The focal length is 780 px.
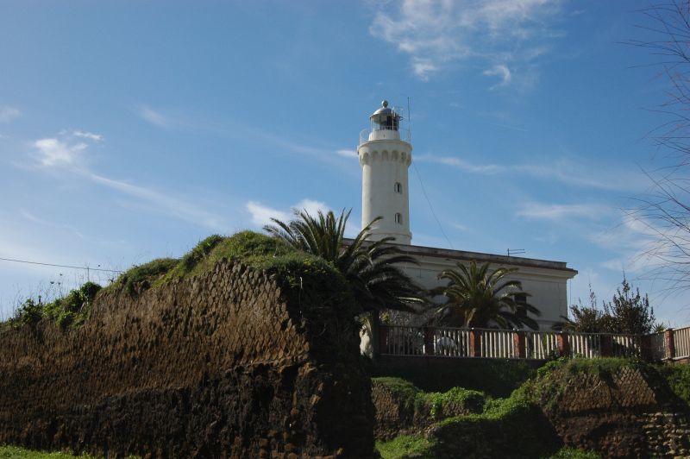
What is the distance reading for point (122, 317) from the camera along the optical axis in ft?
49.1

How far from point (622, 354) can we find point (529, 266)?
56.7 ft

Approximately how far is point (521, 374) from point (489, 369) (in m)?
0.95

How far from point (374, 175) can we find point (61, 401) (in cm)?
3113

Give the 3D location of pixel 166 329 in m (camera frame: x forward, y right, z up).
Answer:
(13.54, -3.10, -1.73)

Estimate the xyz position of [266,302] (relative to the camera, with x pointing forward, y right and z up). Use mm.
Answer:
(11305, -1129, -1054)

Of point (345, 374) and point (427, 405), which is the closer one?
point (345, 374)

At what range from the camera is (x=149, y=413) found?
13.3 meters

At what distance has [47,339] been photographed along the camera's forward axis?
17.7m

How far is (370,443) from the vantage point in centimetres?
1068

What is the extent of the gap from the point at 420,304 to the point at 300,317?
63.7 ft

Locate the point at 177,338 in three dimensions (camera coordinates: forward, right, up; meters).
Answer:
(13.15, -2.82, -1.84)

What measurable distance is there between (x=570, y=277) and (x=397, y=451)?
26.8 metres

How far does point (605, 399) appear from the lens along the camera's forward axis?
17.9 metres

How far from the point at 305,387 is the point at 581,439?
9.52 m

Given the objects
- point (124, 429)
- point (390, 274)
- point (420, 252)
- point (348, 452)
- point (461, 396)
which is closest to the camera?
point (348, 452)

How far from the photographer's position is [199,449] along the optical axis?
12.0 meters

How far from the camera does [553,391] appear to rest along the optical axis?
720 inches

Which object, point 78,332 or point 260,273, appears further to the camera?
point 78,332

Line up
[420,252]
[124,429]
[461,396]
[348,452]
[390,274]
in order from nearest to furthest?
[348,452]
[124,429]
[461,396]
[390,274]
[420,252]

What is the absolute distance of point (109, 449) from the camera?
14.4 meters

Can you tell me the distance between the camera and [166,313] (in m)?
13.6

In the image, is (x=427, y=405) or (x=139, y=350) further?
(x=427, y=405)
